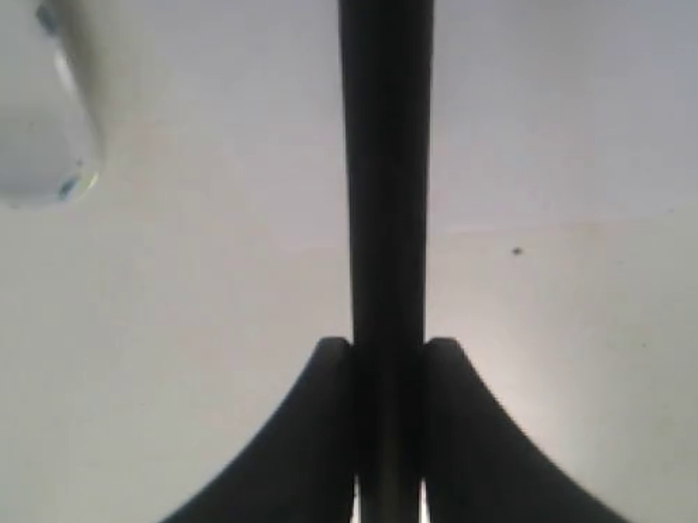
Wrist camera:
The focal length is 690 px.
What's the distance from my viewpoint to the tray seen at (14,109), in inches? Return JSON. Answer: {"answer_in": 6.6}
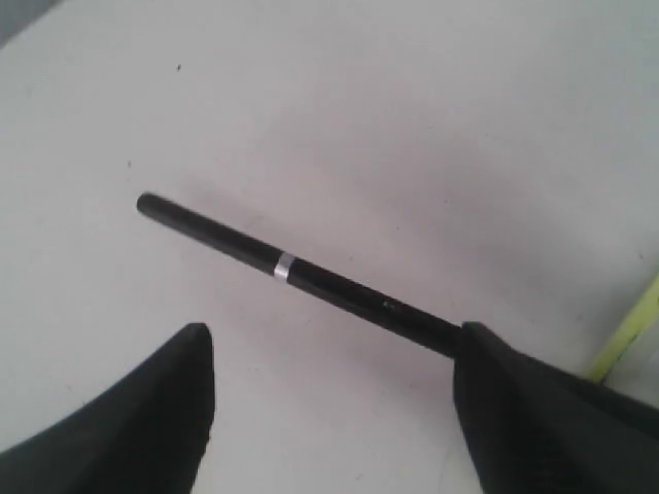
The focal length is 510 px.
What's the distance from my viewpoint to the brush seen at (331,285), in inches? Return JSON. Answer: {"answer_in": 6.7}
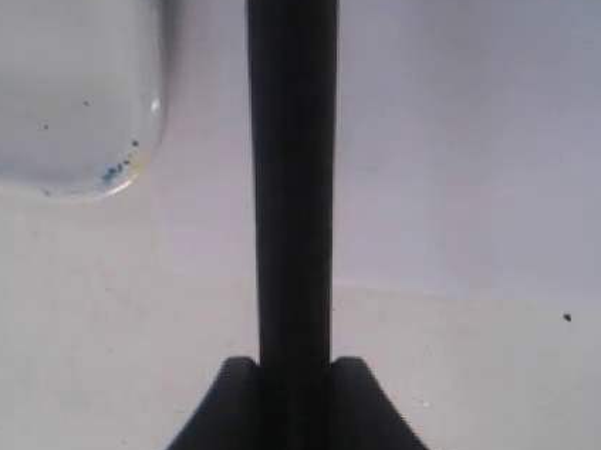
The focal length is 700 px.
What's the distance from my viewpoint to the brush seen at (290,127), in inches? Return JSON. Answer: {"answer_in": 3.4}
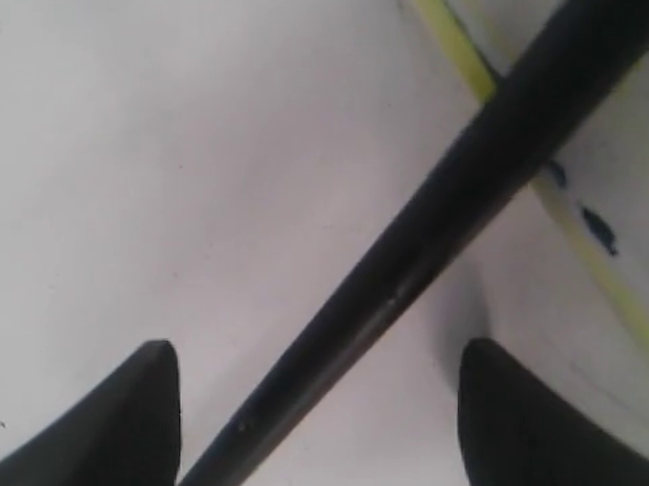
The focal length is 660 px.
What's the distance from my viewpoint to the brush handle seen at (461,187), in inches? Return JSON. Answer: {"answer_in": 3.6}
